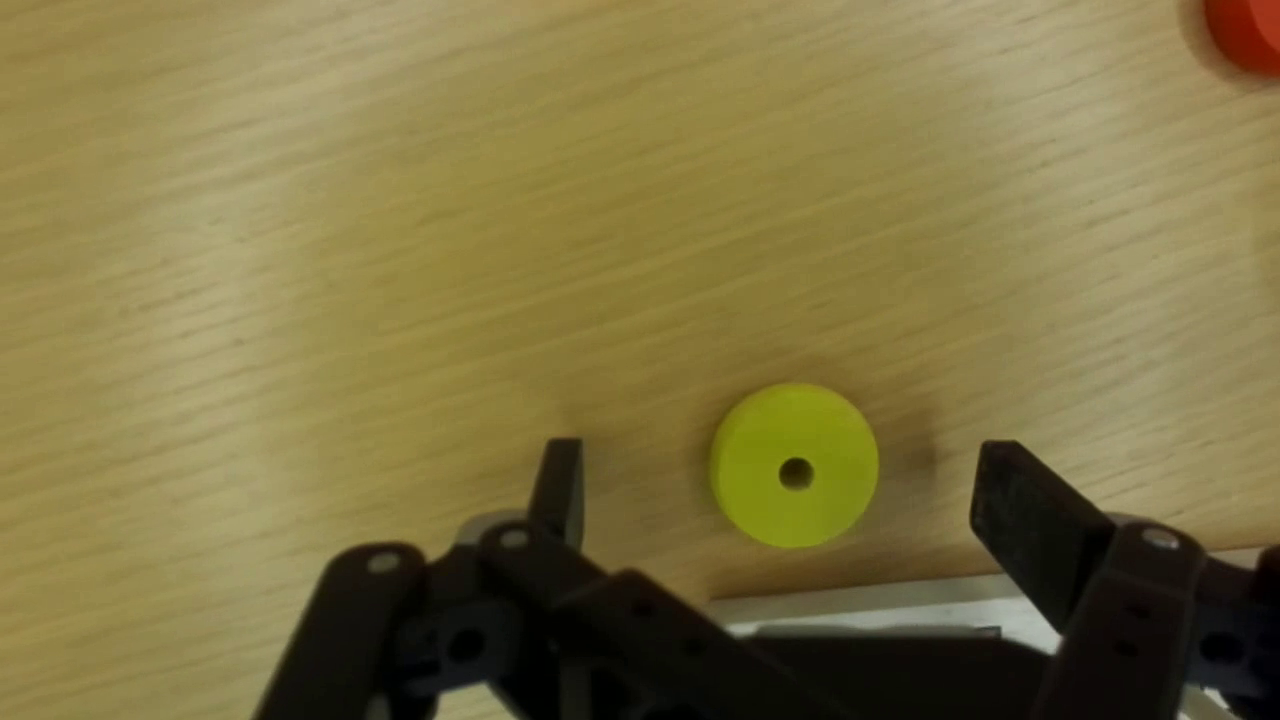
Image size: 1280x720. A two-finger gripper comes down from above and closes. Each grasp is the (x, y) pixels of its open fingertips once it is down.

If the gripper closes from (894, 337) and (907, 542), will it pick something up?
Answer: No

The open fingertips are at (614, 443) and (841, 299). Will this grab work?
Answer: No

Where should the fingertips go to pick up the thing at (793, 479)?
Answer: [[681, 531], [897, 384]]

